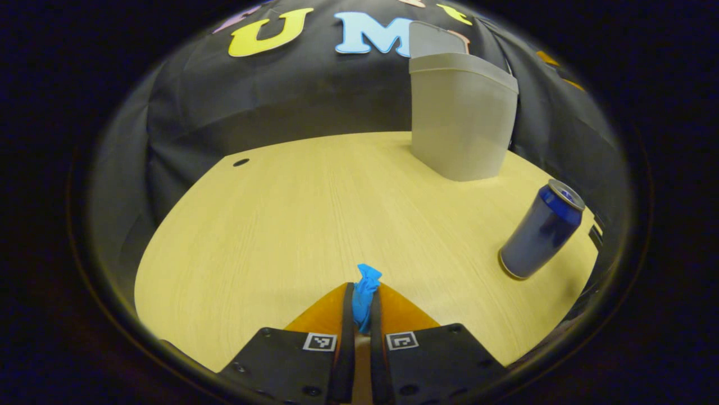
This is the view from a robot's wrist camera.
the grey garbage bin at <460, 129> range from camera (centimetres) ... 24.9
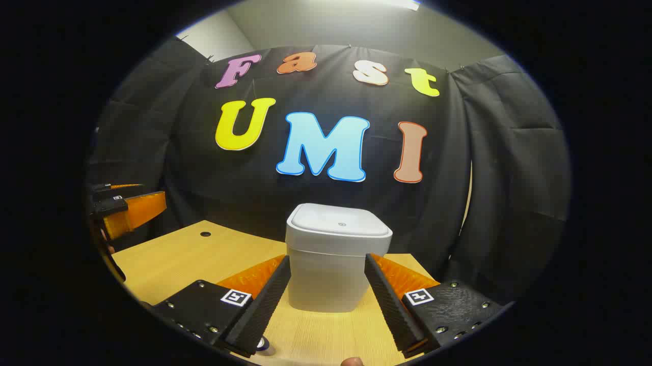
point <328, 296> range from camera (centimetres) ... 28.6
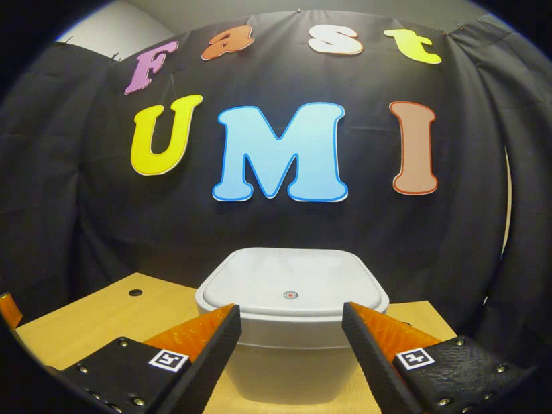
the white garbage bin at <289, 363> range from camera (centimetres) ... 15.9
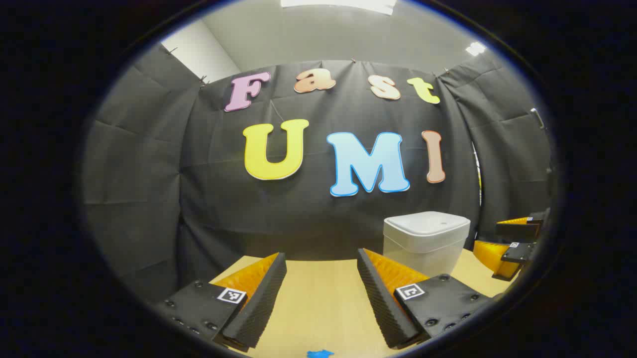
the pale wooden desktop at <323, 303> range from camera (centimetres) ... 39.7
